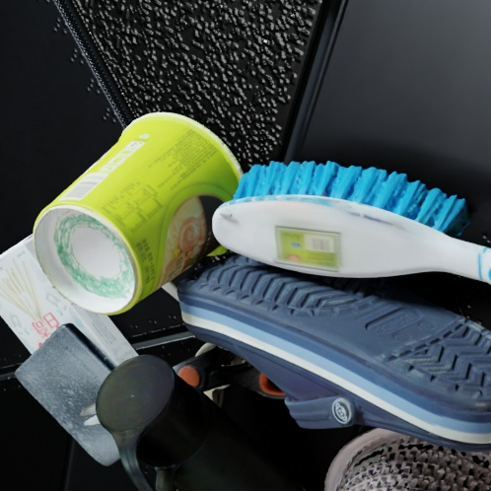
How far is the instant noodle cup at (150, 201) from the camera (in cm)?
61.3
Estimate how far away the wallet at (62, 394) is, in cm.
77.9
